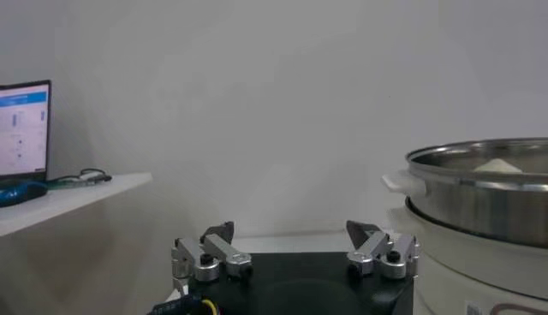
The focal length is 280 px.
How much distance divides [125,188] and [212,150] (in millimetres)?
244

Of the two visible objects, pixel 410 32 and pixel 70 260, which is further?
pixel 70 260

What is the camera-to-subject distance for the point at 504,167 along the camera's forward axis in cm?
41.8

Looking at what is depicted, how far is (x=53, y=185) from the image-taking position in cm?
55.2

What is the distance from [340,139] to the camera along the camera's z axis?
2.268 ft

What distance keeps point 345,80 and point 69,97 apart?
0.747 meters

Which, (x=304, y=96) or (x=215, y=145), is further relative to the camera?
(x=215, y=145)

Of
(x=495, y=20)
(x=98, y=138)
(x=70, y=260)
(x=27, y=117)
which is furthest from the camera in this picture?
(x=70, y=260)

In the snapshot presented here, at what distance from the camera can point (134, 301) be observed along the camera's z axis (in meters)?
0.828

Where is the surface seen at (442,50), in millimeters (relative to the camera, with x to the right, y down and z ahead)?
(376, -248, 633)

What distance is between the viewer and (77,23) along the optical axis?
0.740m

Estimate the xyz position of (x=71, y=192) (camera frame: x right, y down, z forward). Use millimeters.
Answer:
(-368, 57, 499)

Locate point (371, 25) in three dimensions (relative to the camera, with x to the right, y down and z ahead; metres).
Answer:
(0.218, -0.311, 0.645)

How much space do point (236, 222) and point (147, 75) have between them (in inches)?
17.87

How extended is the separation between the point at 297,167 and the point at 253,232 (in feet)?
0.698

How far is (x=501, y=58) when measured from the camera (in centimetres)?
61.9

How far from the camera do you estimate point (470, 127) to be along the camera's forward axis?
0.648 m

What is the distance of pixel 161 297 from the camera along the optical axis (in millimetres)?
815

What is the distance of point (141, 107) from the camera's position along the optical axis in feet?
2.456

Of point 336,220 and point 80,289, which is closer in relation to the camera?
point 336,220

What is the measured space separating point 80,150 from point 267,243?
0.591 metres

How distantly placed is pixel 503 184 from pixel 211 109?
615 mm

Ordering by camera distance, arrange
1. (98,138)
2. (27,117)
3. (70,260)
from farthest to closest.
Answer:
(70,260), (98,138), (27,117)
